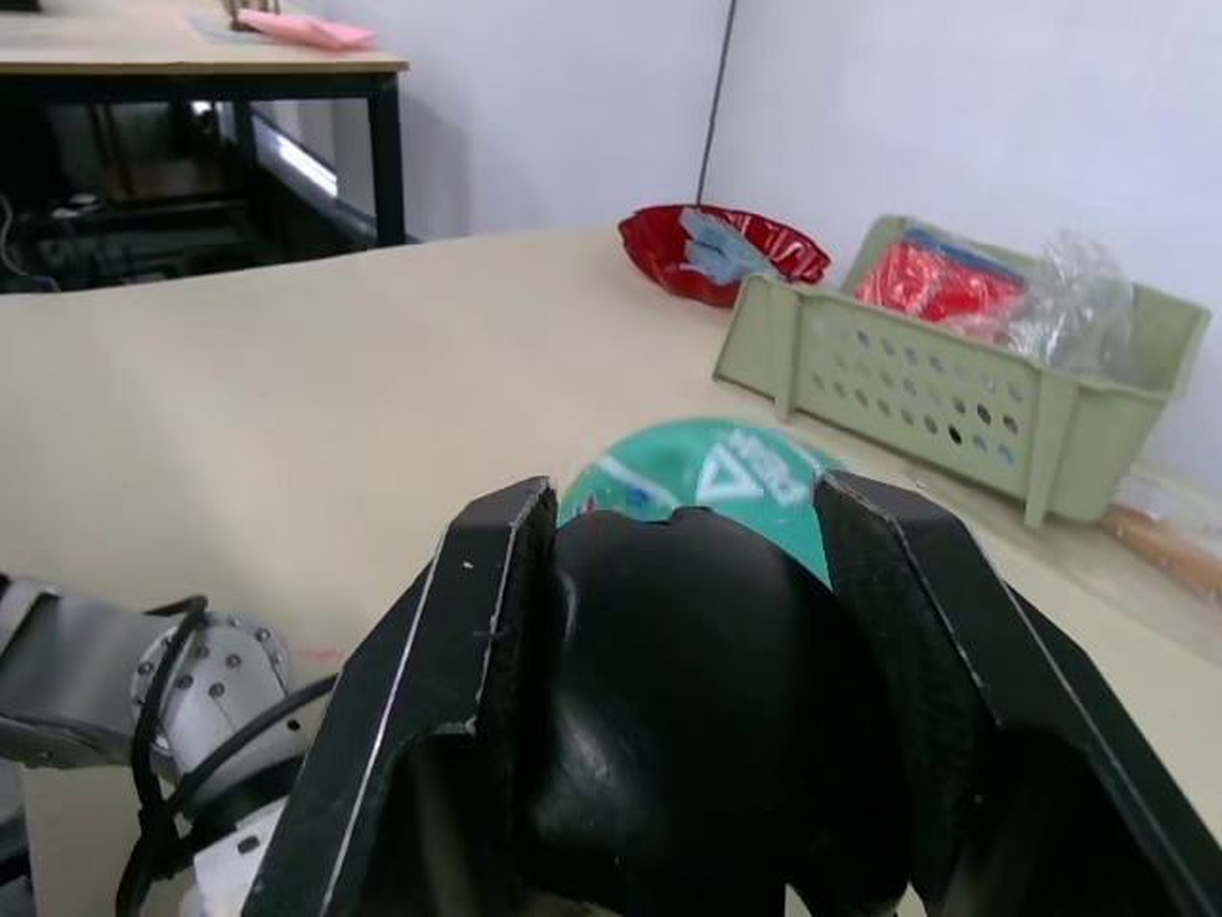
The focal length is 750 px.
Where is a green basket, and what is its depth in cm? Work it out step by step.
Position in the image: (1051, 438)
Edge pixels: (745, 282), (1149, 428)
Span in the image = sqrt((1149 - 745)**2 + (428 - 282)**2) = 430 px
Real span ~ 28.5 cm
Depth = focal length * real span / span in the image = 750 * 28.5 / 430 = 49.7 cm
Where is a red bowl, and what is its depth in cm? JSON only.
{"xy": [652, 234], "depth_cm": 83.2}
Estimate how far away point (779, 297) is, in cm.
56.3
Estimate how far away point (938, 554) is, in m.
0.07
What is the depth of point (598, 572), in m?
0.08
